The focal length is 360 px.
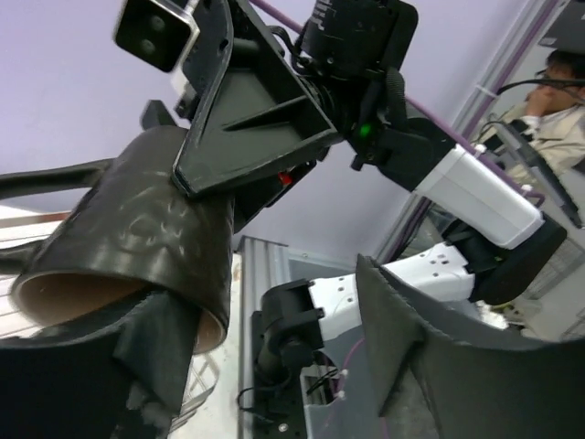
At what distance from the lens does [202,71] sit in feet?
0.623

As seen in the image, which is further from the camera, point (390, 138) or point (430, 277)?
point (430, 277)

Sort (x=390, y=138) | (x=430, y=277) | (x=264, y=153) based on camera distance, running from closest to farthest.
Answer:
1. (x=264, y=153)
2. (x=390, y=138)
3. (x=430, y=277)

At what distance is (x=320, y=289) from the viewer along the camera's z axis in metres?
0.442

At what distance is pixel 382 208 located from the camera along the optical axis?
2.445 ft

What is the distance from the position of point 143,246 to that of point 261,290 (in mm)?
539

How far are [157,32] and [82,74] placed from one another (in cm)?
41.0

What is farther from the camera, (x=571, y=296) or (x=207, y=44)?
(x=571, y=296)

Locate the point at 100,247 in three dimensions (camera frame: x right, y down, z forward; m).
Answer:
(-0.056, 0.007, 0.100)

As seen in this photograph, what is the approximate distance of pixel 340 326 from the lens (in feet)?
1.385

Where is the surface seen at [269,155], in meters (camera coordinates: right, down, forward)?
(-0.012, -0.029, 0.152)

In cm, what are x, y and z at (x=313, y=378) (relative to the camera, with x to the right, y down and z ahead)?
(2.2, 22.9, 52.3)

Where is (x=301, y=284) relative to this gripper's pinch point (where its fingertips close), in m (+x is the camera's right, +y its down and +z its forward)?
(0.012, 0.054, 0.302)

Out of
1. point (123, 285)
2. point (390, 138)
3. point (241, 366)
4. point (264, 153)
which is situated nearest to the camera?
point (123, 285)

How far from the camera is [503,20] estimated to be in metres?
0.541

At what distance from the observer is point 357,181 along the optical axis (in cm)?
70.0

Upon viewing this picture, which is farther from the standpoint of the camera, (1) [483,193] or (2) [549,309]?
(2) [549,309]

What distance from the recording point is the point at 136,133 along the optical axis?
23.16 inches

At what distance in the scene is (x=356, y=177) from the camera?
0.694 meters

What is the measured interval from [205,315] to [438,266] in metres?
0.364

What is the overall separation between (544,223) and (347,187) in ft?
1.220

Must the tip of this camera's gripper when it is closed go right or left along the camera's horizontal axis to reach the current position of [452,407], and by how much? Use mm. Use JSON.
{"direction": "right", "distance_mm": 35}

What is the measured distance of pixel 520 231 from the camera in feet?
1.235

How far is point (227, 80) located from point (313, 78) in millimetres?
104

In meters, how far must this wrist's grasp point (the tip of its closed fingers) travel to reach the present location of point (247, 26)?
0.122

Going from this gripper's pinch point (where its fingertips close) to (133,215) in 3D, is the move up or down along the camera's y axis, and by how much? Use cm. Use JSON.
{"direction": "up", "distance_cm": 2.7}

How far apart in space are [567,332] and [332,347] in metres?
2.122
